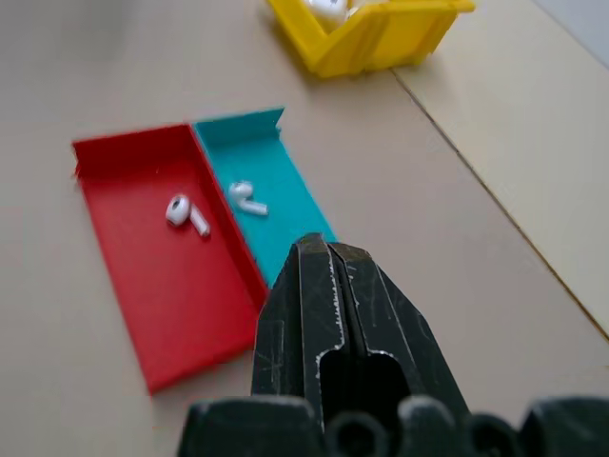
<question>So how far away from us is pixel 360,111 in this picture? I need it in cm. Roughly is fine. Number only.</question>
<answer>36</answer>
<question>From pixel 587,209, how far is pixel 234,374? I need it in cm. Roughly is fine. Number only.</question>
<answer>39</answer>
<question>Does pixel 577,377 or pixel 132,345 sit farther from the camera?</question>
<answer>pixel 577,377</answer>
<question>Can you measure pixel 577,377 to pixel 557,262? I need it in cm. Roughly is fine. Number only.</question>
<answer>10</answer>
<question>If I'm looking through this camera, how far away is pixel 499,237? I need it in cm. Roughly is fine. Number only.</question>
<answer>33</answer>
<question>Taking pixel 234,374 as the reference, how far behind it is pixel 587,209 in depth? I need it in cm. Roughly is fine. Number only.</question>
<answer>18</answer>
